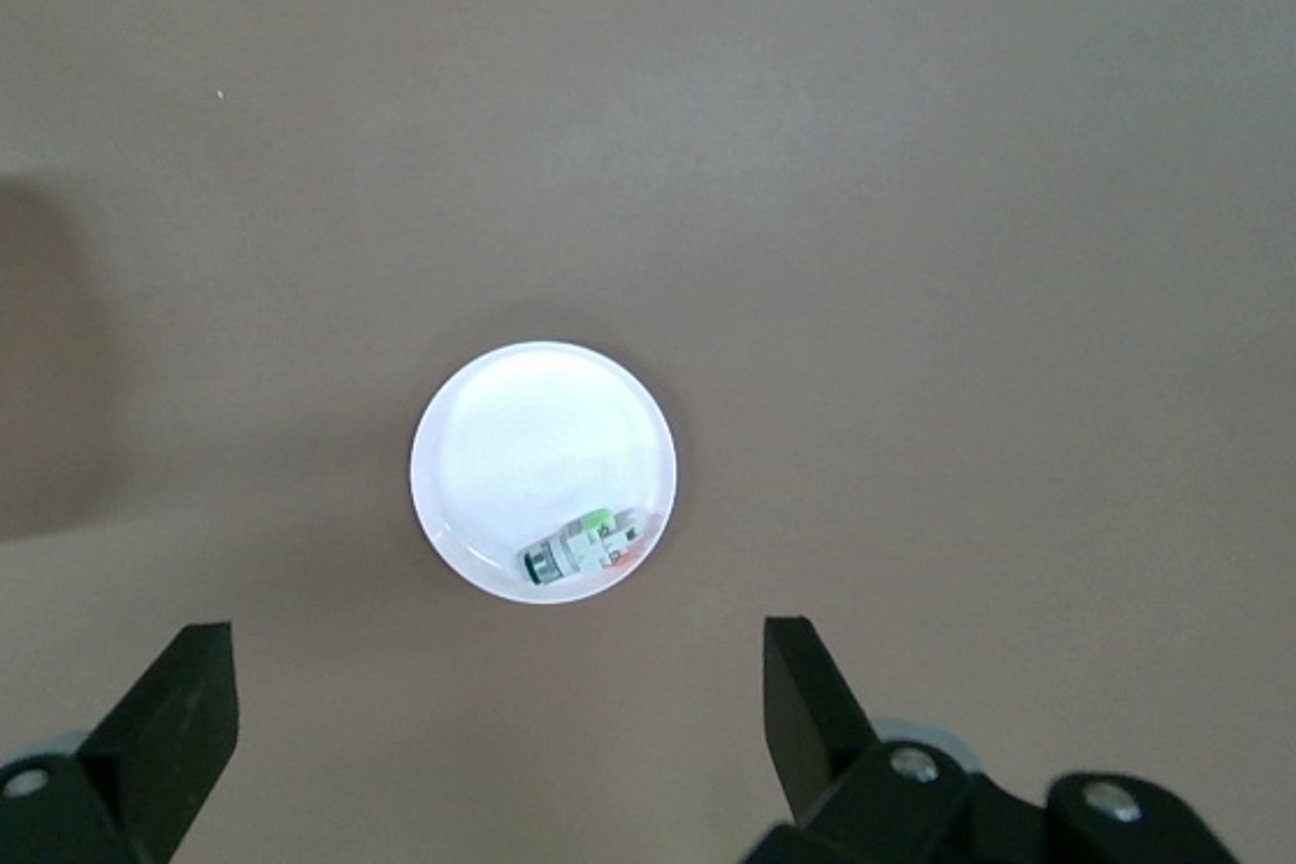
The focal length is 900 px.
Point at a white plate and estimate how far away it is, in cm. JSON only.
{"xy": [540, 435], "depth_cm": 63.6}
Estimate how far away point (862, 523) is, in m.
0.64
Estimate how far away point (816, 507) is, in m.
0.64
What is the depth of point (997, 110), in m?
0.62
